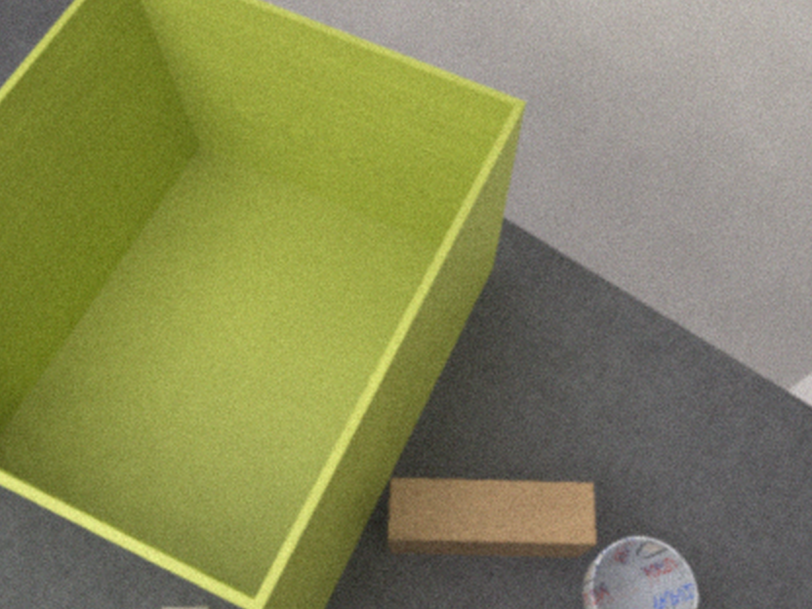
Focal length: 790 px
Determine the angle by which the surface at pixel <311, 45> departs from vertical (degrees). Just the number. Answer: 0
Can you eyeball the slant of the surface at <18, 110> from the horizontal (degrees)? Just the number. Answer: 90
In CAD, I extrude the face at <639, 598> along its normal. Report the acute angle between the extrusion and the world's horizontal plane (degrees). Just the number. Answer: 90
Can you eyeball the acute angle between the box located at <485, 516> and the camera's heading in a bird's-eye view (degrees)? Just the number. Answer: 87
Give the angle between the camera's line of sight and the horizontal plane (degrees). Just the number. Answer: 65
